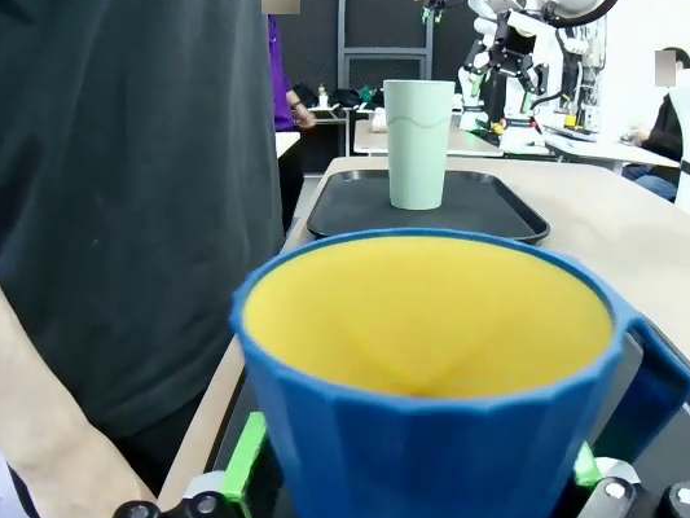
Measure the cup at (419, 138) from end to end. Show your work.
Actual size ≈ 15.7 cm
Opposite edges: (419, 80), (419, 209)
Size in the image = 209 − 80 = 129 px
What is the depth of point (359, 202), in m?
0.583
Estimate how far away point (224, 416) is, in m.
0.213
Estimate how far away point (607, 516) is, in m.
0.084
